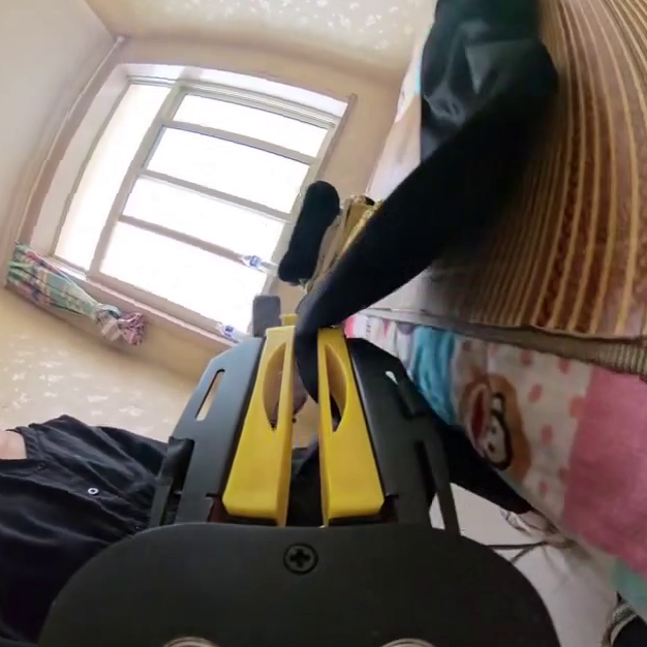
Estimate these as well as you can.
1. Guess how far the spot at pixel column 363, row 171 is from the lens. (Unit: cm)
170.8 cm
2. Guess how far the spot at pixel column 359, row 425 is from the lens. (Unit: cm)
7.7 cm
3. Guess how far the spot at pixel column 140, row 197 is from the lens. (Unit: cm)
185.9 cm
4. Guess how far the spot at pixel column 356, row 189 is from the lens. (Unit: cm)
172.8 cm
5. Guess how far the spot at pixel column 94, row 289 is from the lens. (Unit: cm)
171.6 cm
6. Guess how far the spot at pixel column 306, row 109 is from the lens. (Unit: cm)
180.8 cm
